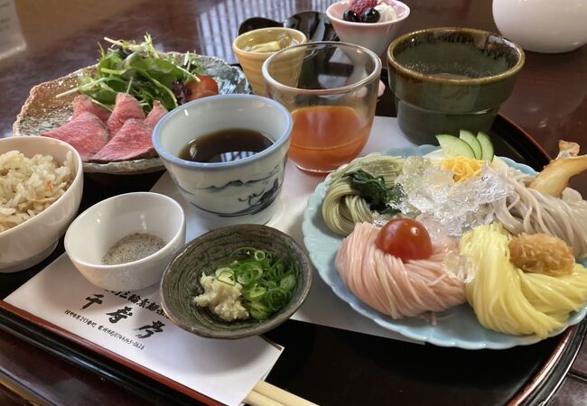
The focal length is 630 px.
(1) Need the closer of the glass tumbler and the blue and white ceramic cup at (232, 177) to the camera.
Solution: blue and white ceramic cup
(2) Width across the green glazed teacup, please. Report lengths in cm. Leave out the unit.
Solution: 9.3
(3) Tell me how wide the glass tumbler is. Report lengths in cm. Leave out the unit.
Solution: 7.4
